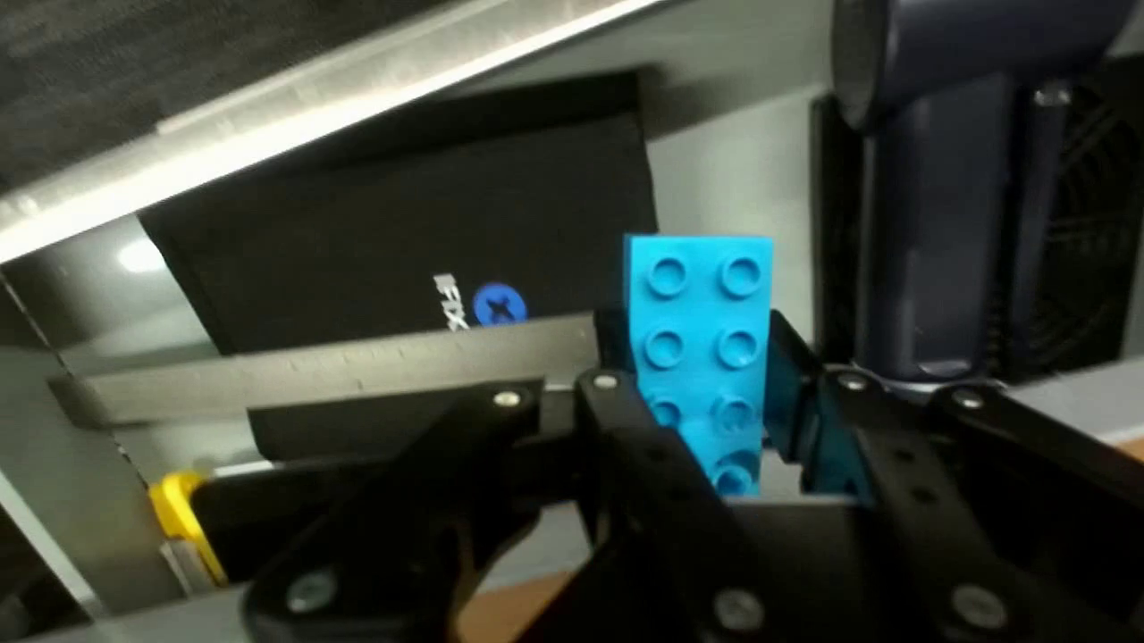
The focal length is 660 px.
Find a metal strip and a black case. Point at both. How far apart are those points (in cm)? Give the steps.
Metal strip: pixel (357, 365), depth ~ 27.4 cm
Black case: pixel (401, 223), depth ~ 26.4 cm
Gap in the image plane ~ 6.2 cm
Depth gap = 27.4 - 26.4 = 1.0 cm
Total distance = sqrt(gap in the image plane**2 + depth gap**2) = sqrt(6.2**2 + 1.0**2) = 6.3 cm
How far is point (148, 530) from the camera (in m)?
0.33
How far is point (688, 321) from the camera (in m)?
0.15
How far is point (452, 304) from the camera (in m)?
0.28
